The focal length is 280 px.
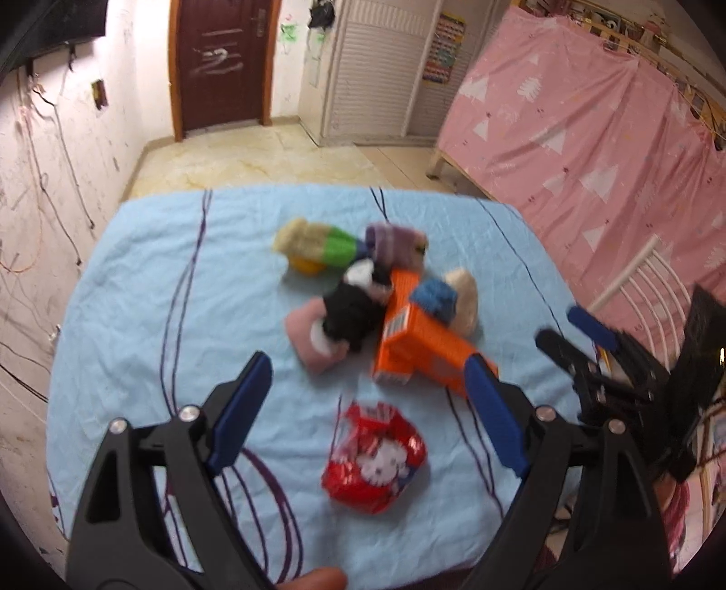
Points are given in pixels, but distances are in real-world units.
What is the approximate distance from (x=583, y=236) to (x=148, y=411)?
1.570 m

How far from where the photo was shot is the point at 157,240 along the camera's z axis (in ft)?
0.725

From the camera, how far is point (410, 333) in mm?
159

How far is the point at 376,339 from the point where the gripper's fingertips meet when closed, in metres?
0.078

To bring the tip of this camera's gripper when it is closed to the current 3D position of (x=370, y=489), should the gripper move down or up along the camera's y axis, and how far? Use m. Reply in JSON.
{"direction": "down", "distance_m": 0.070}

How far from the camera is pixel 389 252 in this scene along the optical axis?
0.222 metres

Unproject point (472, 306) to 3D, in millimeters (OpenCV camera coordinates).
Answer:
(85, 16, 215)

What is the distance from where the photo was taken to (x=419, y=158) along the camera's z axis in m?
2.149

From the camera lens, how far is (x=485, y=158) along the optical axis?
146.0cm

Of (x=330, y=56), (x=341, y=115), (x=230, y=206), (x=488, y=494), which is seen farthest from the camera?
(x=341, y=115)

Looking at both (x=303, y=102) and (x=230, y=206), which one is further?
(x=303, y=102)

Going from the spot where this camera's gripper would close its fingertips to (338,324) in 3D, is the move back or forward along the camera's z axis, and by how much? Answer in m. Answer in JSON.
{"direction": "forward", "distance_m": 0.049}

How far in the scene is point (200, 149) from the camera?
1.722 metres

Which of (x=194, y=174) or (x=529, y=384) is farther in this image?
(x=194, y=174)

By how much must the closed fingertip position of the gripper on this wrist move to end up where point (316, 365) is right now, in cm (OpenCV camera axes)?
(-3.2, 1.6, 4.3)

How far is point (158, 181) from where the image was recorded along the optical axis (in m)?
1.421

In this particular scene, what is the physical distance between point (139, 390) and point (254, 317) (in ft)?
0.361

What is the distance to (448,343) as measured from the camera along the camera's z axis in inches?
6.73

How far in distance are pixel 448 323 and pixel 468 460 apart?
100mm

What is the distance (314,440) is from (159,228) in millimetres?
254

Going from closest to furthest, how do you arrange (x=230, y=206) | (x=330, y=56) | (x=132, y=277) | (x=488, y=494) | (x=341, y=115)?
(x=488, y=494) < (x=132, y=277) < (x=230, y=206) < (x=330, y=56) < (x=341, y=115)

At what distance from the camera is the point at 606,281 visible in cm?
98.7

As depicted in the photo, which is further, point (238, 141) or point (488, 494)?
point (238, 141)

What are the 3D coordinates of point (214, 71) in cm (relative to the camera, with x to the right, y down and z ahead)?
(-123.0, -174.2, 148.8)

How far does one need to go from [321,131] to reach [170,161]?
1210 mm

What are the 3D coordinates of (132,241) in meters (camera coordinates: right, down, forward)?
(-0.245, -0.047, 0.212)

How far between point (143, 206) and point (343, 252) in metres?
0.260
